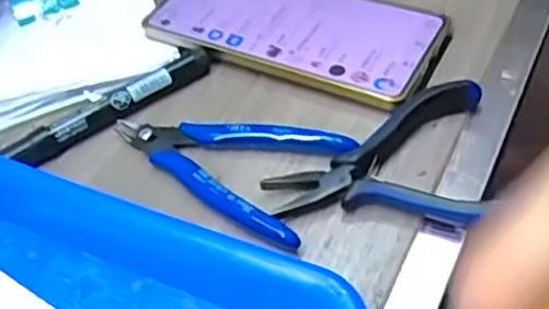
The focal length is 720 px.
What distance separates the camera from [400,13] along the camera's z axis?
1.353 feet

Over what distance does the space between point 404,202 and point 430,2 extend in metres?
0.166

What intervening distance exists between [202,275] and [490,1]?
244 millimetres

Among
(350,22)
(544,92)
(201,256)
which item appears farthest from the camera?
(544,92)

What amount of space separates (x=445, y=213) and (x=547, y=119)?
1.246 meters

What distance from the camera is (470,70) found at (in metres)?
0.418

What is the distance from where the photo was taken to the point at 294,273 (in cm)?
28.8

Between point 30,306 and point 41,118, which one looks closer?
point 30,306

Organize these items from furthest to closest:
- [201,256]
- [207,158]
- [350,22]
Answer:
[350,22]
[207,158]
[201,256]

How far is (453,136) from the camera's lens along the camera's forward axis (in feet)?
1.187

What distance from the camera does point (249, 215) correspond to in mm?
328

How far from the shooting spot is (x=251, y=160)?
36.5cm

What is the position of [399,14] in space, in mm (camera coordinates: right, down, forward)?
(70, -79, 413)

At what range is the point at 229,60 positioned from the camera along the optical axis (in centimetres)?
40.4

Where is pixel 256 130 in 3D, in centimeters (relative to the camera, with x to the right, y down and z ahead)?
(-0.9, -1.2, 36.2)

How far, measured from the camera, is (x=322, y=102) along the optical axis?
0.387 meters

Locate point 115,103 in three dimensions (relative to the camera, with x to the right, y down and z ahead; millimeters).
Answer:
(-85, -27, 383)

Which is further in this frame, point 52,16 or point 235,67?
point 52,16

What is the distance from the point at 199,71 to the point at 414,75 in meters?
0.116

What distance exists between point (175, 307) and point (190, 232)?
0.109 feet

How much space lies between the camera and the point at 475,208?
0.315 meters

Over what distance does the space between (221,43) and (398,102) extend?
0.106m

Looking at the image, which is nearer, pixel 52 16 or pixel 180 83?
pixel 180 83
